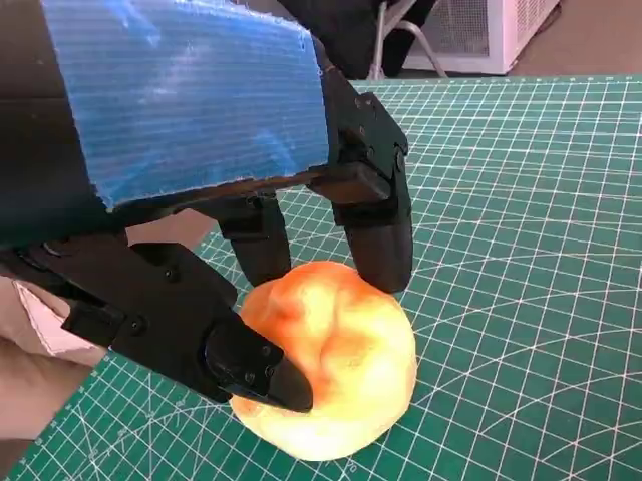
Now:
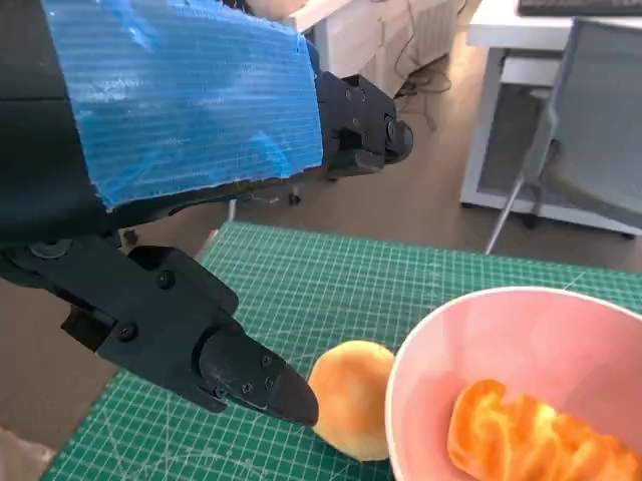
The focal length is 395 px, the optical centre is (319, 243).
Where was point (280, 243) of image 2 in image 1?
[413, 99]
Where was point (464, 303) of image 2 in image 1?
out of view
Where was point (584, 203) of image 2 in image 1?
out of view
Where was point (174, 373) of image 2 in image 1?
on the gripper
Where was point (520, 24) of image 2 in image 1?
out of view
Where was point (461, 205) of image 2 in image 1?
out of view
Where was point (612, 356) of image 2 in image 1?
out of view
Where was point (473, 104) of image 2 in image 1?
out of view
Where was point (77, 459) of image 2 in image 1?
[108, 382]
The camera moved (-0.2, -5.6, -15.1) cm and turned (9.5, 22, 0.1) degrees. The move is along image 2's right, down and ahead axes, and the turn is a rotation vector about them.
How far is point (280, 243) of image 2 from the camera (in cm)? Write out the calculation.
Same point in image 1: (413, 99)
Lens distortion: small
Corrected for the turn = (413, 99) rotated by (-9.5, -22, -0.1) degrees = (258, 172)
Parallax in y = 172 - 243 = -71 px
Pixels from centre = 172 - 243 = -71 px
Depth = (focal length * move down - pixels from centre * move ahead) / parallax = (395 * (-5.6) - (-71) * (-15.1)) / (-71) = (-2212 - 1072.1) / (-71) = -3284.1 / (-71) = 46.3 cm
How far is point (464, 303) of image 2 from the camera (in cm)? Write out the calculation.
Same point in image 1: out of view, so can't triangulate
Depth by eye ~ 26.4 cm
